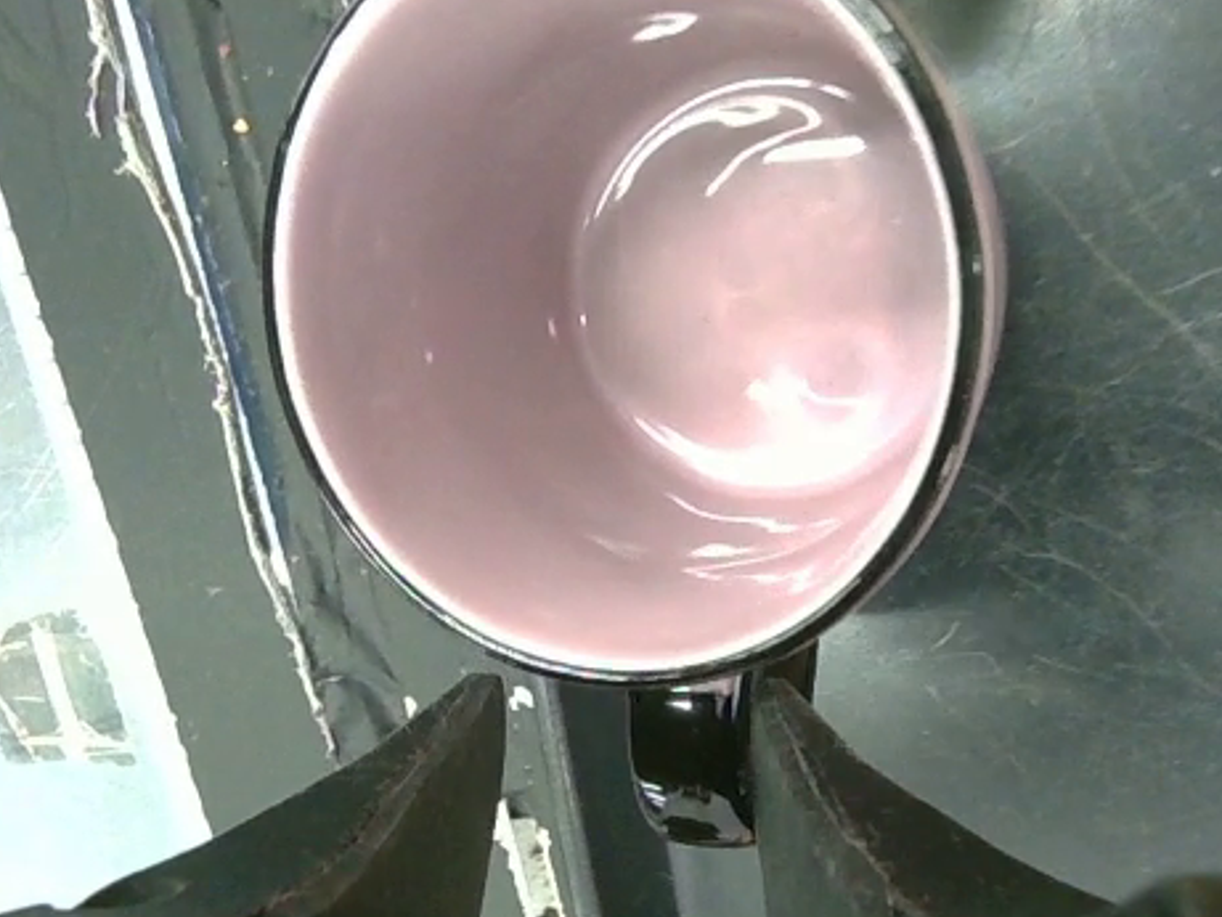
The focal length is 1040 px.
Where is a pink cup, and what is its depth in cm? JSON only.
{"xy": [637, 269], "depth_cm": 15.7}
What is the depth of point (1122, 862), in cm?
20.2
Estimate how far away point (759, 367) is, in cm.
15.9
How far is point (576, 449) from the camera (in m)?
0.16
